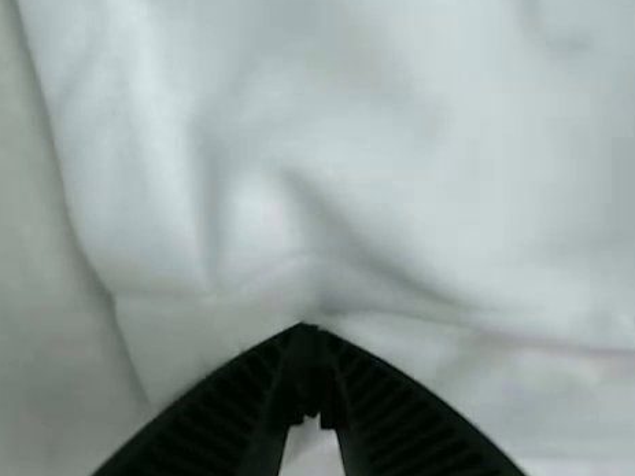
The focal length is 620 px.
Between pixel (143, 184) and pixel (464, 124), the nearer to the camera turns out to be pixel (464, 124).
Comparing pixel (379, 291) with pixel (552, 205), the object at greater depth is pixel (379, 291).
In this image, the depth of pixel (568, 44) is roughly 10 cm.
The distance between the lens and pixel (177, 184) is 13 cm.
Along the camera's viewing axis, pixel (257, 195) is 13 cm out.
